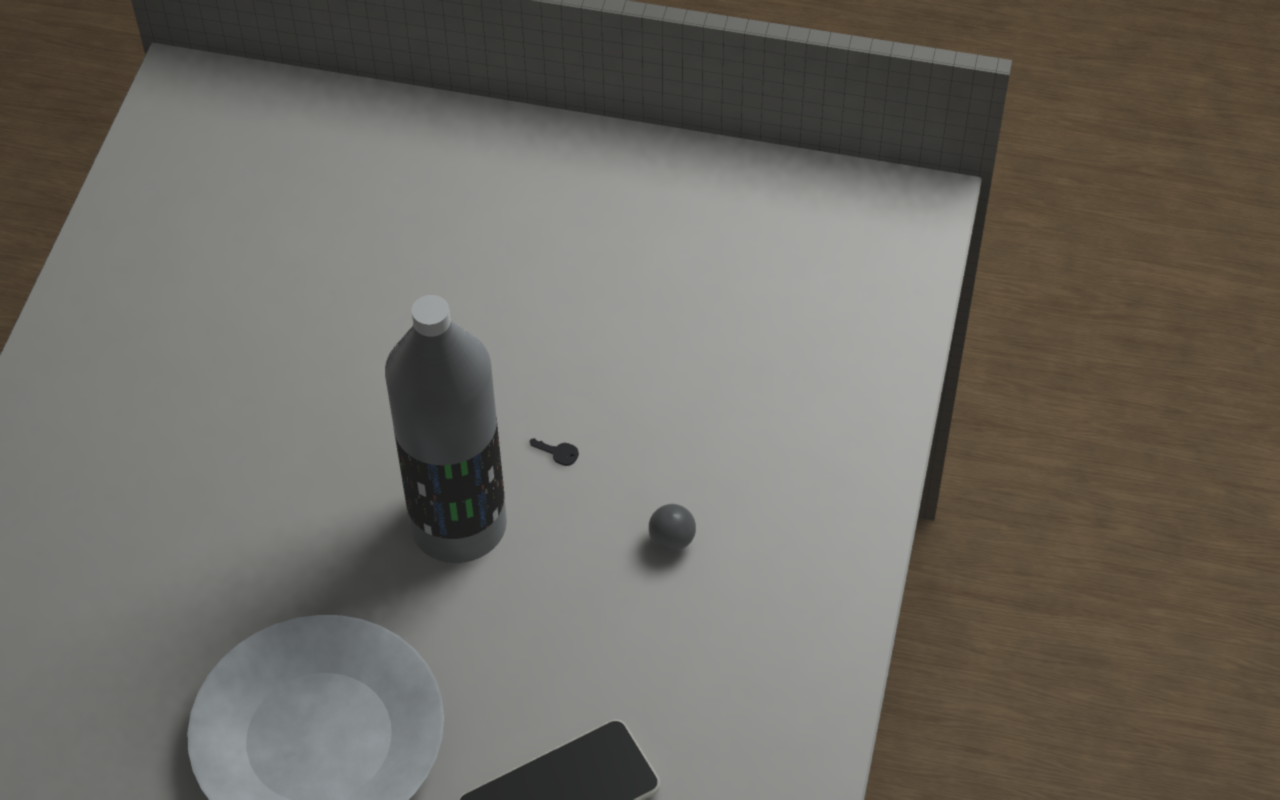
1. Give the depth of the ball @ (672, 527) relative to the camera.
about 2.07 m
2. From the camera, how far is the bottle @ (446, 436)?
about 1.94 m
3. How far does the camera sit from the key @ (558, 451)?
about 2.17 m
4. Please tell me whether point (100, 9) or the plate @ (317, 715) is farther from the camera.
point (100, 9)
